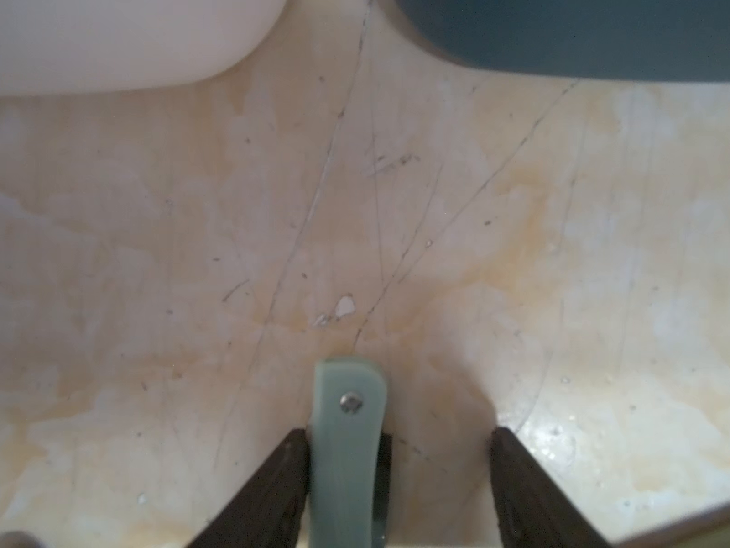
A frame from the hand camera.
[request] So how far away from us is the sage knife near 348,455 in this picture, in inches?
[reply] 3.6 in.
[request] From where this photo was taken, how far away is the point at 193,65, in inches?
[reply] 3.5 in.
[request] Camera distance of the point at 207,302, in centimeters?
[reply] 10.4 cm.
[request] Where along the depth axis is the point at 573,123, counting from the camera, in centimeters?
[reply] 8.8 cm.
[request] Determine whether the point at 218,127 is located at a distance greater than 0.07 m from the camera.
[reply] Yes.
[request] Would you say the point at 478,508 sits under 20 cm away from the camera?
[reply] Yes.
